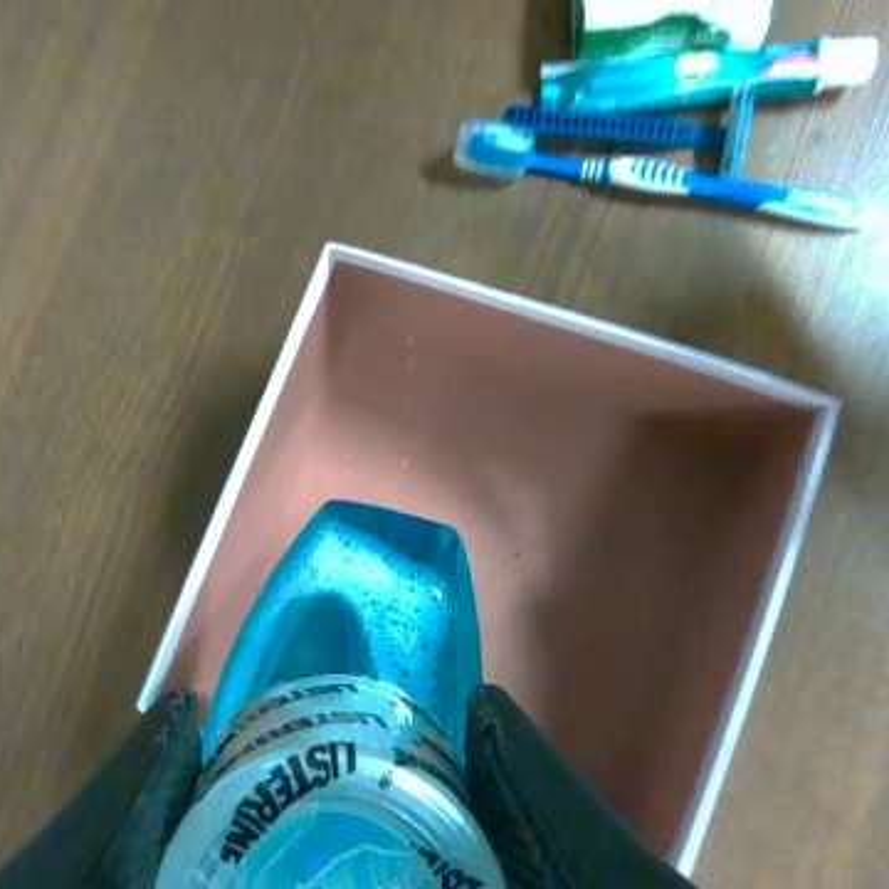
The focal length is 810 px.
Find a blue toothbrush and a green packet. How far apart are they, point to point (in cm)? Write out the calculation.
Blue toothbrush: at (495, 151), depth ≈ 39.1 cm
Green packet: at (630, 38), depth ≈ 38.1 cm
Gap across the image ≈ 8.2 cm
Depth gap = 39.1 - 38.1 = 1.0 cm
Distance = √(gap across the image² + depth gap²) = √(8.2² + 1.0²) = 8.3 cm
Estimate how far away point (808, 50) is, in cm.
36.8
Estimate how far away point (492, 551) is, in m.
0.372
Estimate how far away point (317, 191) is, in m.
0.424
